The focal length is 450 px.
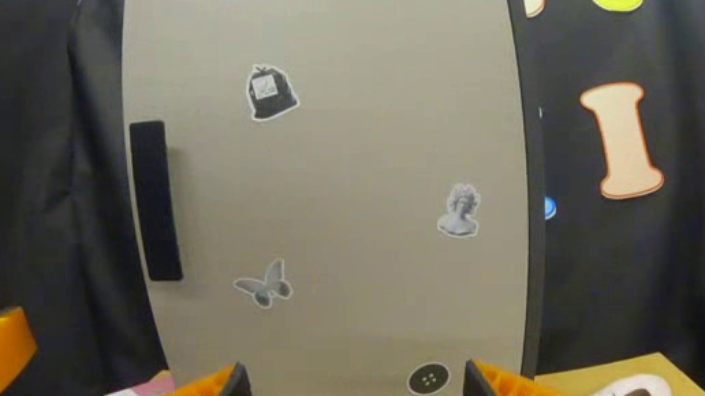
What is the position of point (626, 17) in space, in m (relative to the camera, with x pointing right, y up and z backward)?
(0.747, 0.543, -0.915)

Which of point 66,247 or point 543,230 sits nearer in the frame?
point 543,230

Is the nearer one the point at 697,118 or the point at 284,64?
the point at 284,64

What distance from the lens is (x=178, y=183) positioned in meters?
0.362

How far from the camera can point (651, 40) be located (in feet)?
2.924

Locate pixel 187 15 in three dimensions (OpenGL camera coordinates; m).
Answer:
(-0.150, 0.186, -0.345)

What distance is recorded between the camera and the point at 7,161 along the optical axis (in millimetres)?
911

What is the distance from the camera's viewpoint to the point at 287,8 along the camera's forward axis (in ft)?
1.156

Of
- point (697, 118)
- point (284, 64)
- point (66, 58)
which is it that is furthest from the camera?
point (66, 58)

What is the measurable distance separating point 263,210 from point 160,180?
0.094 m

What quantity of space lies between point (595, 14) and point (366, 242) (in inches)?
40.77

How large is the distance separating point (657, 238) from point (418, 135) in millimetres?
825

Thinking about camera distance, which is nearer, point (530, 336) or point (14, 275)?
point (530, 336)

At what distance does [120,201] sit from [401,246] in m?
0.849

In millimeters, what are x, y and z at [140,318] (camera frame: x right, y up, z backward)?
(-534, -354, -976)

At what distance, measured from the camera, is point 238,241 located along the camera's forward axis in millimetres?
371

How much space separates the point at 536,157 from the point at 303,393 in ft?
1.118

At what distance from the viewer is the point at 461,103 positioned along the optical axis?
1.230 feet

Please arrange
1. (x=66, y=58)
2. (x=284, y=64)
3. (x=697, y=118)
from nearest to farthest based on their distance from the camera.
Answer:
(x=284, y=64)
(x=697, y=118)
(x=66, y=58)

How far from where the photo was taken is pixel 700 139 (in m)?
0.817

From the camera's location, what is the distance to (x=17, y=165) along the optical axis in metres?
0.928

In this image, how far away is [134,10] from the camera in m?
0.340

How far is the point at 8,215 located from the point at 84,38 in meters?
0.592
